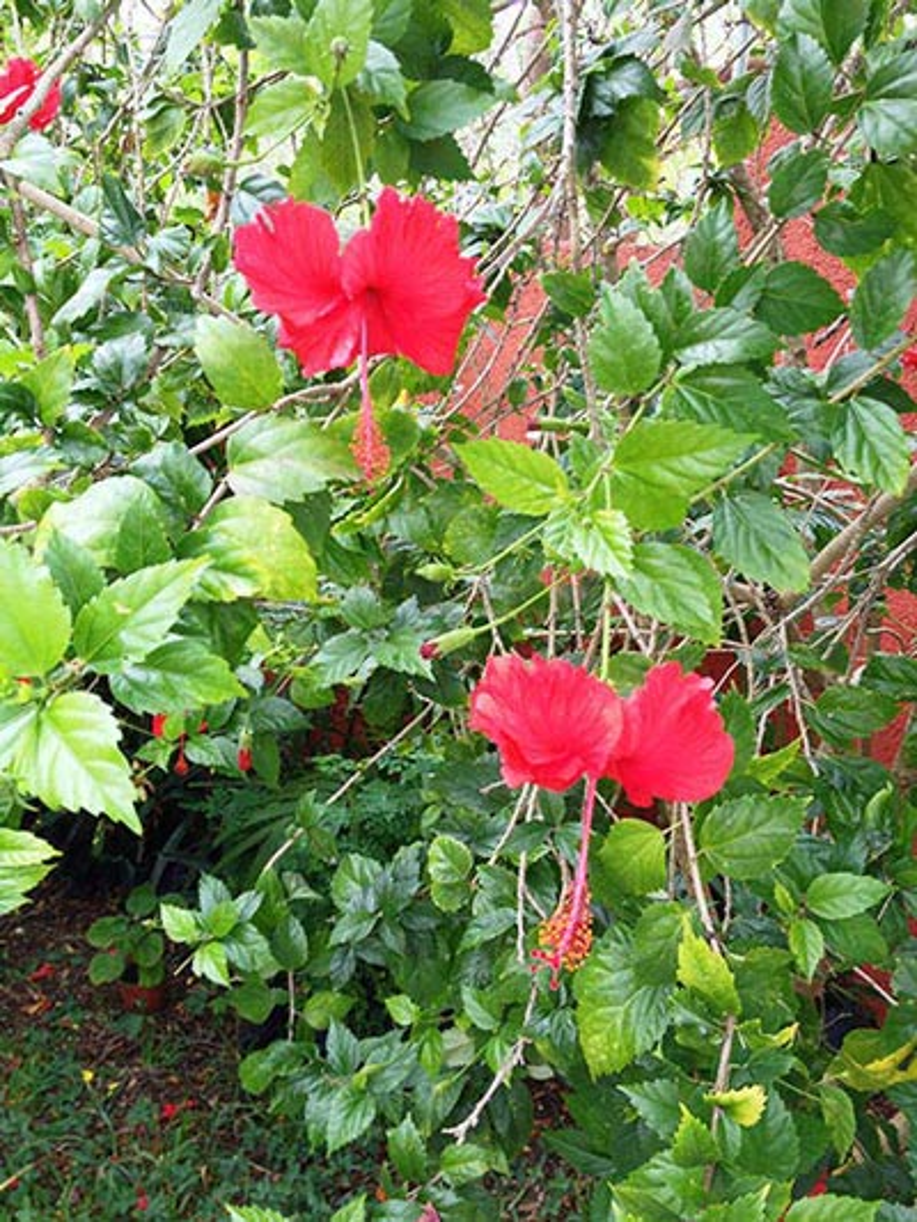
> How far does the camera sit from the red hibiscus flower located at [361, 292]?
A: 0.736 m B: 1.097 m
A
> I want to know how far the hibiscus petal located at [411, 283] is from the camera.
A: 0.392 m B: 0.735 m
B
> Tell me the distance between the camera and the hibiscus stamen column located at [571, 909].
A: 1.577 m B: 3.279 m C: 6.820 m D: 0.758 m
D
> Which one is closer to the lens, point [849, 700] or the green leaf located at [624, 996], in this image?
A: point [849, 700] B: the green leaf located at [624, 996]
B
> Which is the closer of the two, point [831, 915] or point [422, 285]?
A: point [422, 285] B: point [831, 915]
A
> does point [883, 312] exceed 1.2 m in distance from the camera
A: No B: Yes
A
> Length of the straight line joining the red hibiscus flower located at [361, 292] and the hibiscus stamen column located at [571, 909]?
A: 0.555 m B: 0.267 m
B
